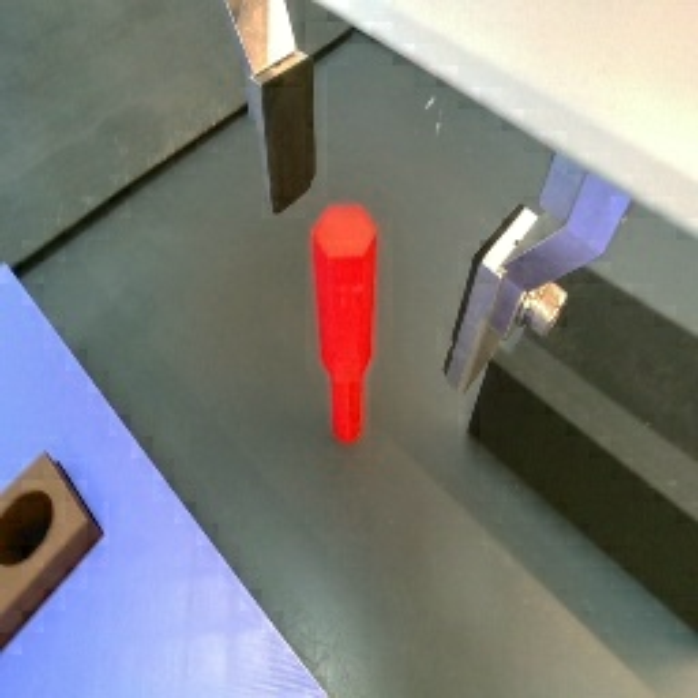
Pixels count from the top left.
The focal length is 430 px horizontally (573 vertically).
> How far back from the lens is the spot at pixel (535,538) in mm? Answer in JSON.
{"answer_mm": 195}
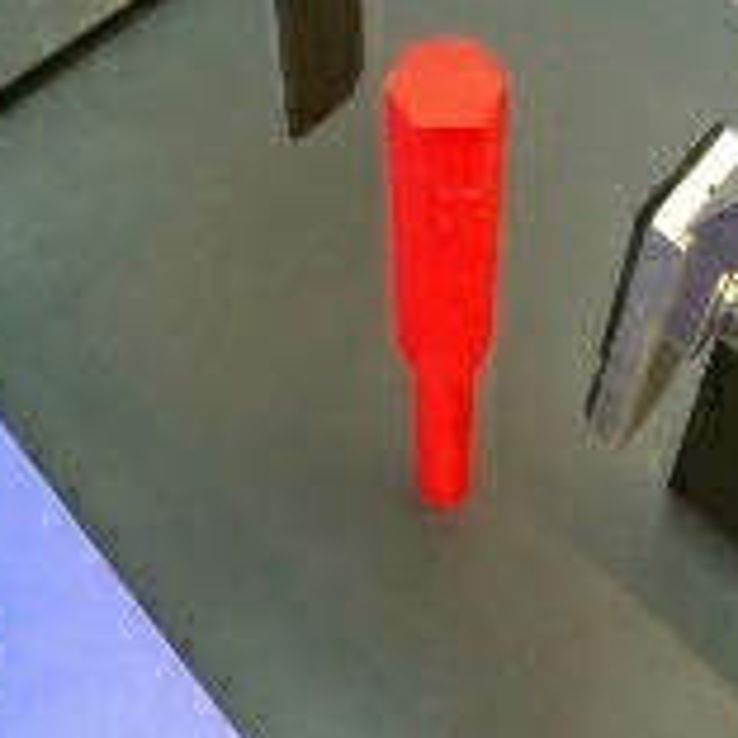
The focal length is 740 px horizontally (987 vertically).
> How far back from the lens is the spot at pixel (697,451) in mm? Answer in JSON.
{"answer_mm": 187}
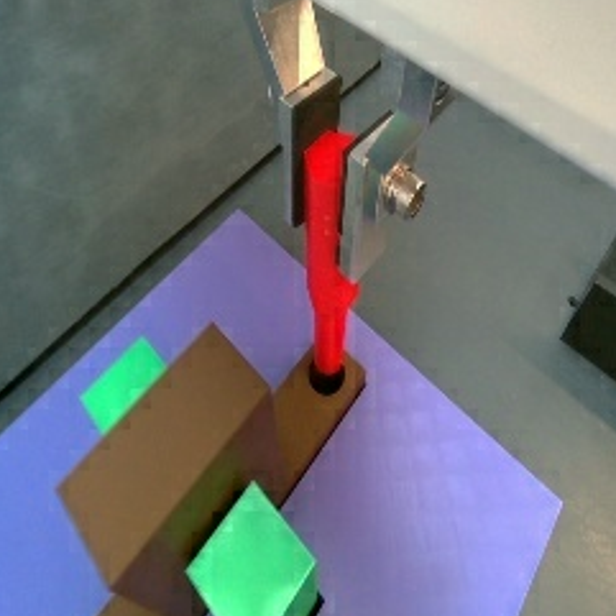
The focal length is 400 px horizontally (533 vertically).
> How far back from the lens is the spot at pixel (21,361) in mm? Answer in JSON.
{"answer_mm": 283}
